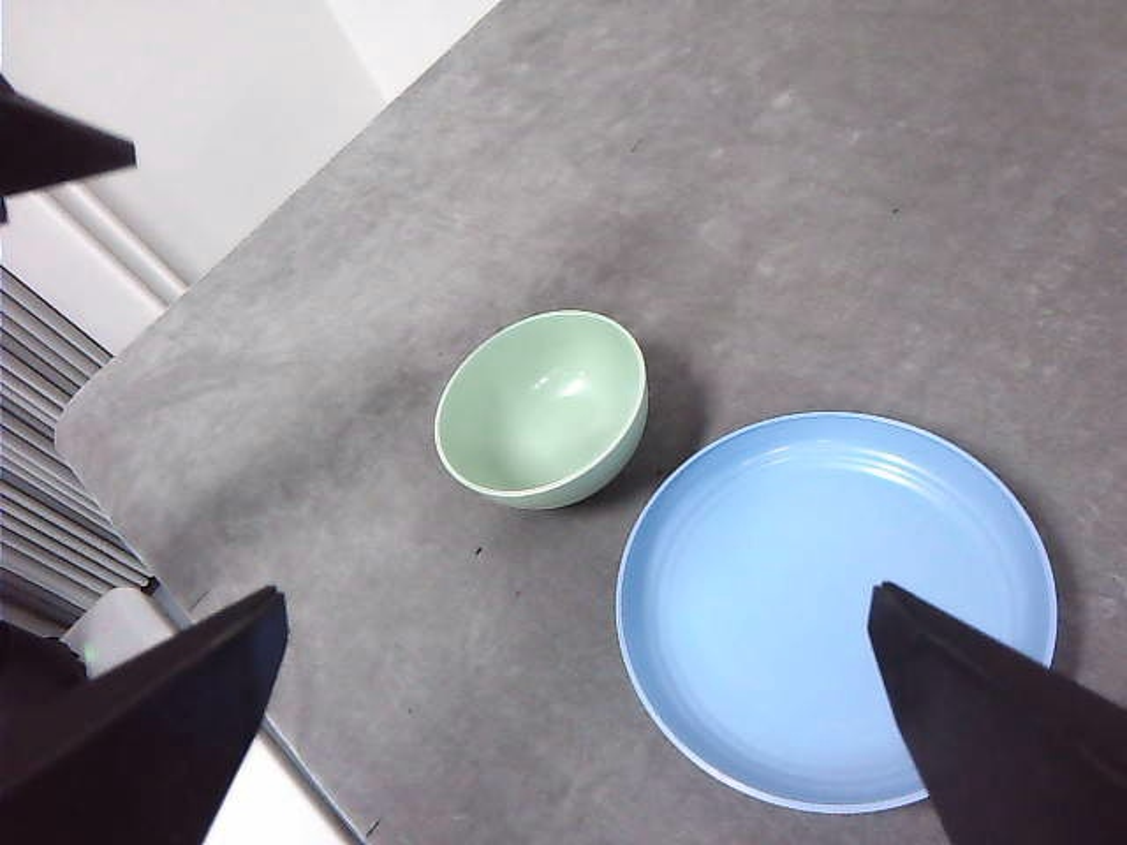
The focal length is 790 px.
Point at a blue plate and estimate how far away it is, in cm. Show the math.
Position in the image: (758, 555)
Opposite edges: (689, 755), (964, 453)
Span in pixels = √((964 - 689)² + (755 - 453)²) = 408 px
Real span ≈ 19.7 cm
Distance = focal length · real span / span in pixels = 790 · 19.7 / 408 = 38.1 cm
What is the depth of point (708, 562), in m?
0.42
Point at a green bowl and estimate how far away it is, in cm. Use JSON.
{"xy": [541, 412], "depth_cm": 53.0}
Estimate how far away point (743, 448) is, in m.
0.44
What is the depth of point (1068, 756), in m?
0.08
